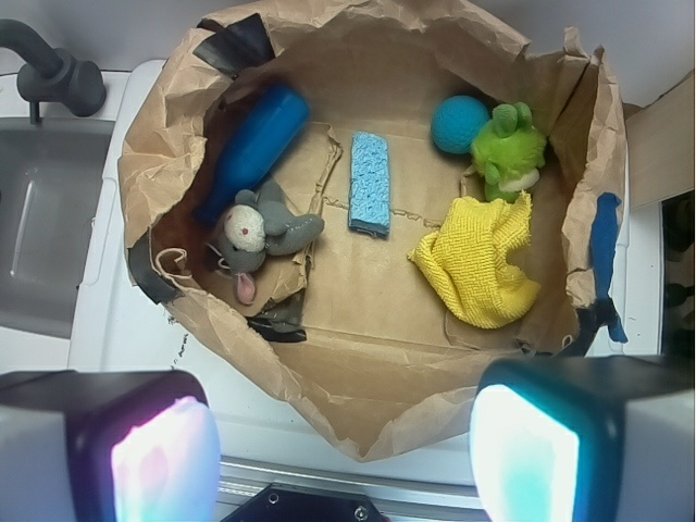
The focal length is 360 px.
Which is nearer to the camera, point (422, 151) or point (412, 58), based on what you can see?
point (412, 58)

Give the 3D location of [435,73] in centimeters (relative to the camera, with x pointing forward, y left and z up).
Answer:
(23.9, -7.2, 13.2)

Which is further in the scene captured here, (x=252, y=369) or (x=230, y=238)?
(x=230, y=238)

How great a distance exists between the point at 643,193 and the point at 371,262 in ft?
0.711

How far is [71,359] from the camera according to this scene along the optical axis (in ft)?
0.834

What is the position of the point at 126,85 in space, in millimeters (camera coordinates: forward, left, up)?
(287, 171, 152)

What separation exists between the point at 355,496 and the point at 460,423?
0.473ft

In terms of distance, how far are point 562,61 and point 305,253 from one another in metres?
0.182

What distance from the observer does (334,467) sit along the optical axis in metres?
0.246

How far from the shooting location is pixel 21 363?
0.276 meters

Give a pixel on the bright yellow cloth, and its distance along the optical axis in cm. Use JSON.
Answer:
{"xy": [479, 262], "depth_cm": 21.3}

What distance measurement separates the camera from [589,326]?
137 millimetres

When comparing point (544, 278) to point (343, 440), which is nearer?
point (343, 440)

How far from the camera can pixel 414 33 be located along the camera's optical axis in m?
0.204

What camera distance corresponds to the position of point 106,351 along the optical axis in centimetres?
25.6

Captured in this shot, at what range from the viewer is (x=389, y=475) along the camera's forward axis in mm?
245

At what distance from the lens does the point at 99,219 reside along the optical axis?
10.51 inches

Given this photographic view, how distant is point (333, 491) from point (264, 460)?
0.052 meters
